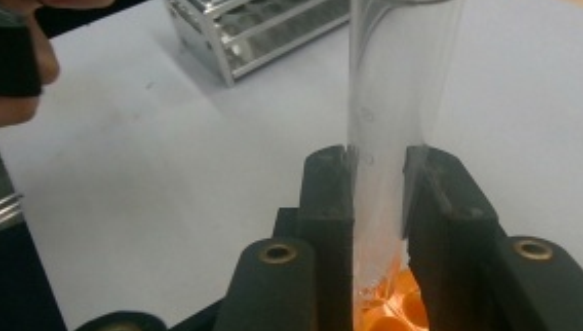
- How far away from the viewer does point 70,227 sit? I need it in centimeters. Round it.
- 33 cm
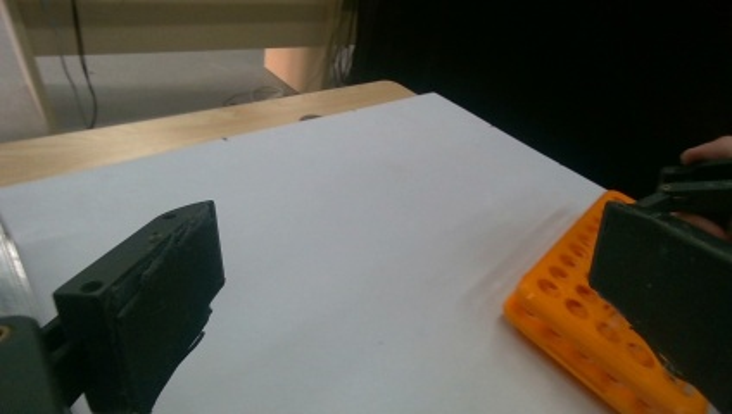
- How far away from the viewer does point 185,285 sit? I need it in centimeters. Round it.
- 7 cm
